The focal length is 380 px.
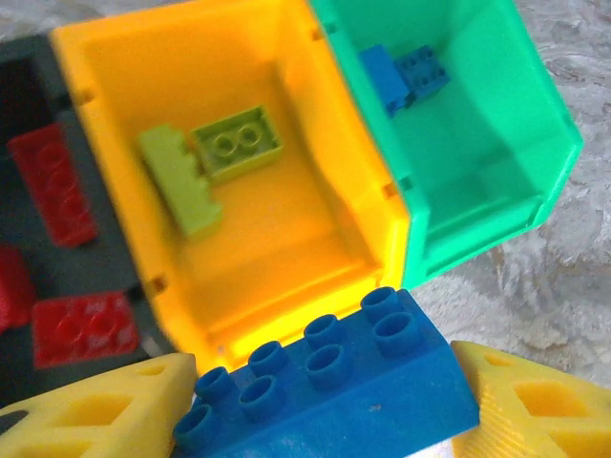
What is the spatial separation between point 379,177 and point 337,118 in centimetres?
3.7

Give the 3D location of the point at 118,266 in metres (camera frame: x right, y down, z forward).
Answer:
(-0.079, 0.015, 0.154)

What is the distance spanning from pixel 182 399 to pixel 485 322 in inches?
9.81

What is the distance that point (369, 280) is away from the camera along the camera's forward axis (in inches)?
8.23

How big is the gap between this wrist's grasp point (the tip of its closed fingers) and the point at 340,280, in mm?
132

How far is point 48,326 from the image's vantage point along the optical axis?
19.3cm

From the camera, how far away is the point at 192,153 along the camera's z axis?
0.224 meters

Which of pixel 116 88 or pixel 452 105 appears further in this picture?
pixel 452 105

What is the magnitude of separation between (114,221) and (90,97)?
58 millimetres

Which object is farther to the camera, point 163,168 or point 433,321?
point 433,321

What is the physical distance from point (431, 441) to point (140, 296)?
0.418 feet

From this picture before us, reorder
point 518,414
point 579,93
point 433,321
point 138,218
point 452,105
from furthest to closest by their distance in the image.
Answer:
point 579,93 > point 452,105 > point 433,321 > point 138,218 > point 518,414

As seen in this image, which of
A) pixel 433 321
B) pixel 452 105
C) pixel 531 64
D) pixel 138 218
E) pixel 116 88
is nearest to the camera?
pixel 138 218

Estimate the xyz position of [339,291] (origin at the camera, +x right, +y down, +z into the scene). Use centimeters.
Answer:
(1.6, 3.4, 20.5)

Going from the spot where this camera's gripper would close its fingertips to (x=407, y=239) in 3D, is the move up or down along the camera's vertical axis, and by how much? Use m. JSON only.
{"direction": "up", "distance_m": 0.030}

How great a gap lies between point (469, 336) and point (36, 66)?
11.60 inches

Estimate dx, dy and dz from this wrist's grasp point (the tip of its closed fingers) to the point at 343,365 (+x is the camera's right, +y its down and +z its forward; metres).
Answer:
(0.005, -0.010, -0.024)

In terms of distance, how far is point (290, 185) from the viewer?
0.252 metres

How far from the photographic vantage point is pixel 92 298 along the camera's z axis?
0.198 m

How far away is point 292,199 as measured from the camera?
251 mm

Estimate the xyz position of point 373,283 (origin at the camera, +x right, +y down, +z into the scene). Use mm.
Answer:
(36, 31, 211)

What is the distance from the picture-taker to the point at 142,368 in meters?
0.079

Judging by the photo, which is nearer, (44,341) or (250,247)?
(44,341)

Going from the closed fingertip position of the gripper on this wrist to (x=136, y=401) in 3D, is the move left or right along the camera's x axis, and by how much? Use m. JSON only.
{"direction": "left", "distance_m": 0.032}

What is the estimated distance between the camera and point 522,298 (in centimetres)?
27.8

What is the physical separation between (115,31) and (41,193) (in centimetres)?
9.8

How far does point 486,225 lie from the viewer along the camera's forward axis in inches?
9.09
